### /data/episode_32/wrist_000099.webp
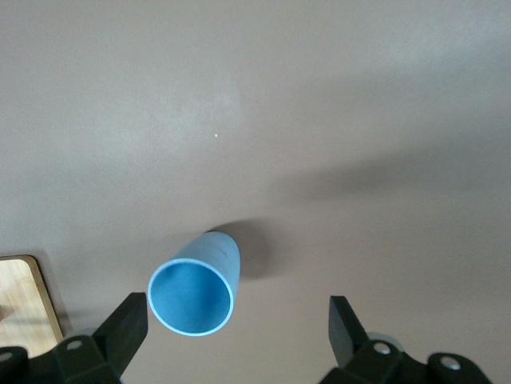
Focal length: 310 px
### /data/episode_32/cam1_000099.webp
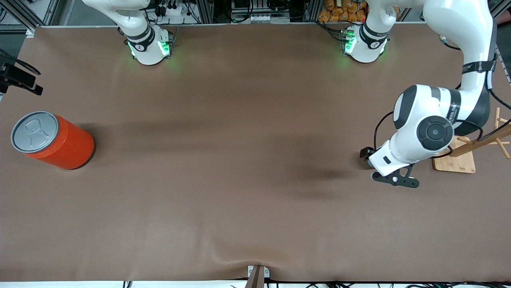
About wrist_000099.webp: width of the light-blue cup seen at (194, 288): 10 centimetres
